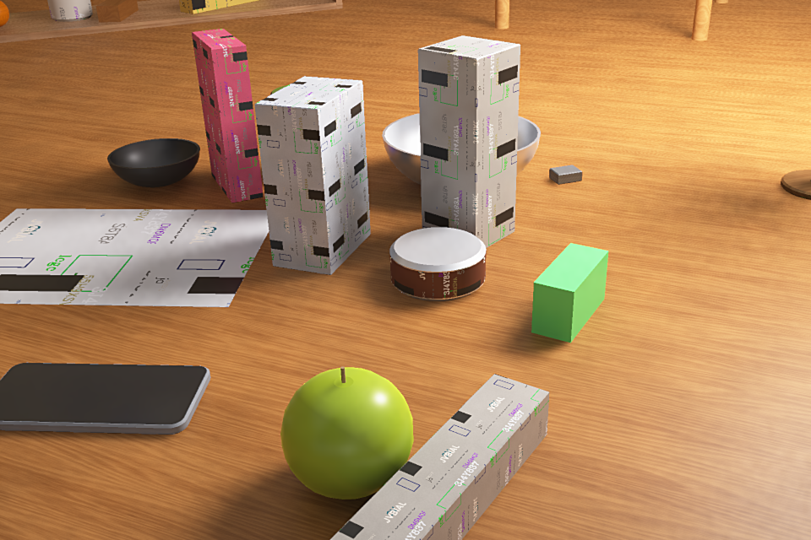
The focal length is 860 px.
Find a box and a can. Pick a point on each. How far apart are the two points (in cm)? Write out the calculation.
Box: pixel (314, 172), depth ≈ 74.3 cm
Can: pixel (438, 263), depth ≈ 72.5 cm
Gap in the image plane ≈ 13.2 cm
Depth gap = 74.3 − 72.5 = 1.8 cm
Straight-line distance = √(gap in the image plane² + depth gap²) = √(13.2² + 1.8²) = 13.3 cm
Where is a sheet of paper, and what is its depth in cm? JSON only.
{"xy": [127, 256], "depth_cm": 83.6}
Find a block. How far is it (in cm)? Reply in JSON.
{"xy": [569, 292], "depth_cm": 65.4}
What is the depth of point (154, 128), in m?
1.20
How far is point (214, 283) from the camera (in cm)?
77.9
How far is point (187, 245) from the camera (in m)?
0.85
